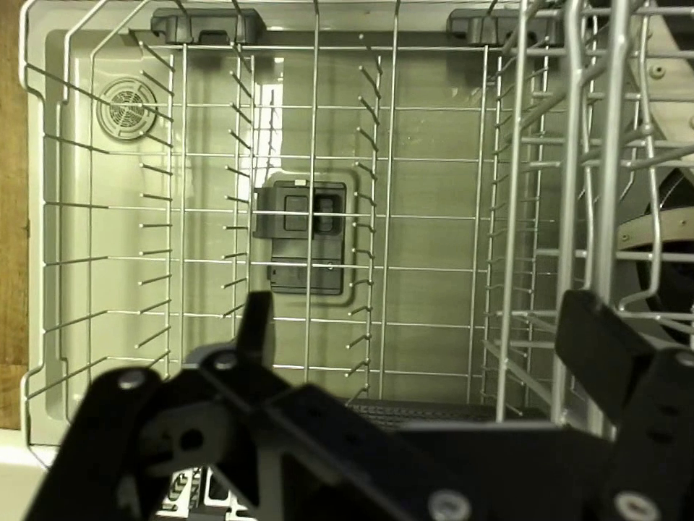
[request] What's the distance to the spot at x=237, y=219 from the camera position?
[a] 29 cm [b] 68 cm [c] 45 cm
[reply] b
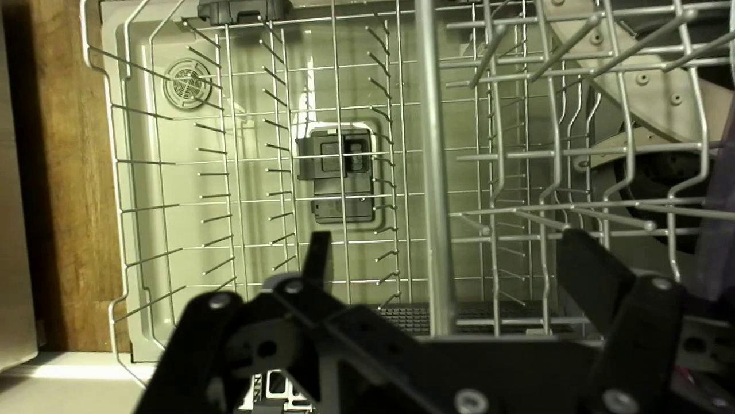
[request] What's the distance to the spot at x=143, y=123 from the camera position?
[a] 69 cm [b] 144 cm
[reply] a
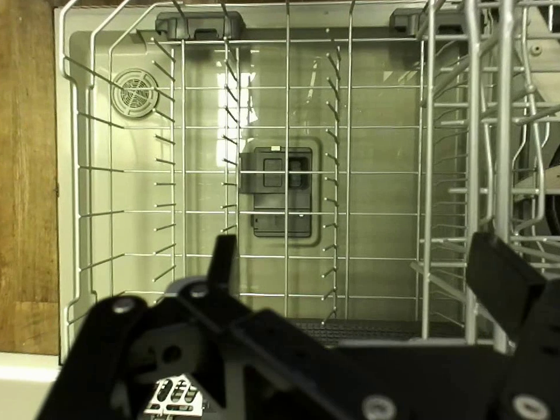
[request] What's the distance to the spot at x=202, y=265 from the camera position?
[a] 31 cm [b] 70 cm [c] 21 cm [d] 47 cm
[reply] b
